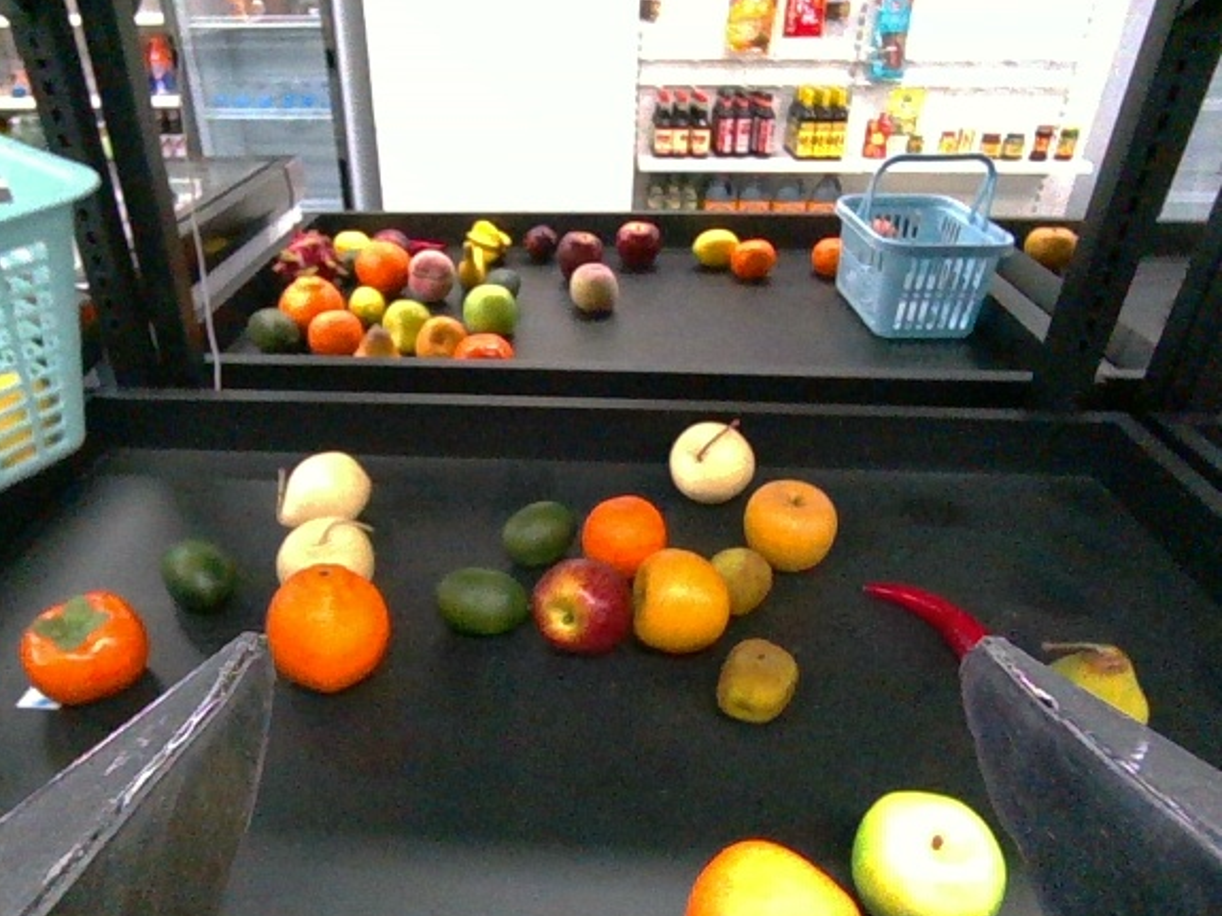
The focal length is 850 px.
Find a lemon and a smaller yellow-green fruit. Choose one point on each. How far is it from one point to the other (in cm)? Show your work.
Lemon: pixel (755, 679), depth ≈ 63.5 cm
Smaller yellow-green fruit: pixel (738, 577), depth ≈ 74.0 cm
Offset across the image ≈ 6.5 cm
Depth offset = 74.0 − 63.5 = 10.5 cm
Straight-line distance = √(offset across the image² + depth offset²) = √(6.5² + 10.5²) = 12.3 cm
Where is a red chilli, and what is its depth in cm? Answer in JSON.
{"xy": [914, 608], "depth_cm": 75.0}
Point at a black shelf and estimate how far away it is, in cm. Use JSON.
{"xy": [500, 874], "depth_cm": 54.4}
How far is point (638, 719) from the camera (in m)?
0.651
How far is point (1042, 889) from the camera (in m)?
0.086
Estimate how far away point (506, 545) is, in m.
0.814
